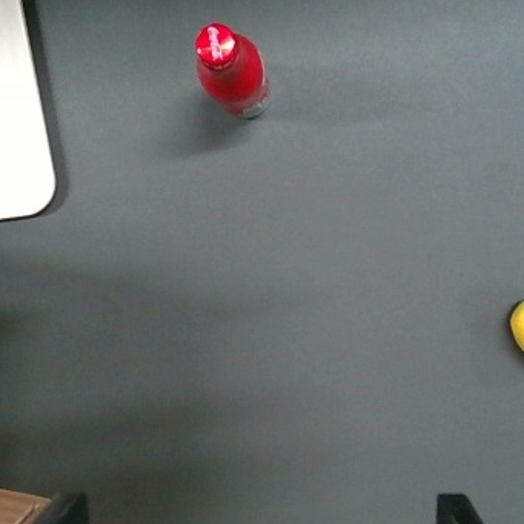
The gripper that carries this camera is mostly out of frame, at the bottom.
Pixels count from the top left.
> What's the horizontal offset of the red bottle at pixel (229, 59) from the tool tip in this view? Reply in plain English.
Centering the tool tip on the red bottle at pixel (229, 59) calls for a sideways translation of 3.4 cm to the left.
> How far must the jaws travel forward to reach the level of the red bottle at pixel (229, 59)? Reply in plain English.
Counting only the direction the gripper points, the red bottle at pixel (229, 59) is ahead of the jaw tips by 26.8 cm.
